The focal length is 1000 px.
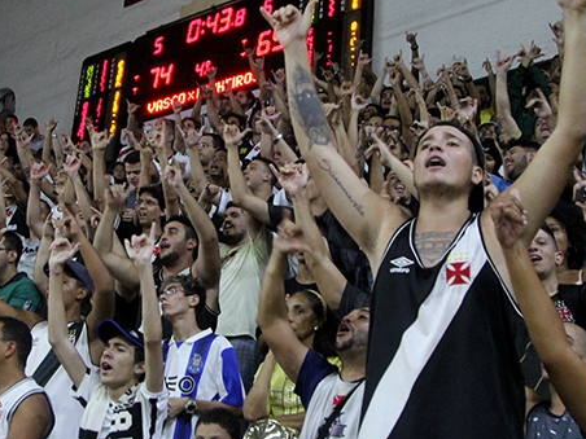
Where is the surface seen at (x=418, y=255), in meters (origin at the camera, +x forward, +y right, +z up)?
(2.34, 0.29, -0.08)

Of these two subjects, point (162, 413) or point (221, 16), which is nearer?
point (162, 413)

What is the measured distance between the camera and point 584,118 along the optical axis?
7.80ft

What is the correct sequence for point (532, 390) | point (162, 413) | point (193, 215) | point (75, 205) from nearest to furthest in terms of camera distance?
1. point (532, 390)
2. point (162, 413)
3. point (193, 215)
4. point (75, 205)

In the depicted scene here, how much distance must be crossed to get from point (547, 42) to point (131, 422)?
18.9 feet

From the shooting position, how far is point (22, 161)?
890 centimetres

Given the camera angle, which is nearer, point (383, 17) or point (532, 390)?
point (532, 390)

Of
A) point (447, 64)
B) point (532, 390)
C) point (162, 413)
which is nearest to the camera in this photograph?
point (532, 390)

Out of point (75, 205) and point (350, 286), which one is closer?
point (350, 286)

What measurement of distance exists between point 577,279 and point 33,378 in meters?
2.71

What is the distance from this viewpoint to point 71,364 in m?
4.75

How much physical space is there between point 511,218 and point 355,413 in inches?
54.2

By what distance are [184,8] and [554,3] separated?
4.59 meters

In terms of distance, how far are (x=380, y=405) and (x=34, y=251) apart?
17.6 ft

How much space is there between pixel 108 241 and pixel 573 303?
8.35ft

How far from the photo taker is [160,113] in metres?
10.0

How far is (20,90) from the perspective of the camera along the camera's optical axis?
13.2 metres

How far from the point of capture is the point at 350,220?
2620 mm

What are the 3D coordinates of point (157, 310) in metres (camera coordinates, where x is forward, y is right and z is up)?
(4.18, -0.57, -0.38)

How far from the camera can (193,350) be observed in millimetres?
4545

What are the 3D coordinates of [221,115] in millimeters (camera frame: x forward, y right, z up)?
(8801, -637, 916)

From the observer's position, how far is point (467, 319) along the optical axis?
7.17ft

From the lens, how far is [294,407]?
4.17m
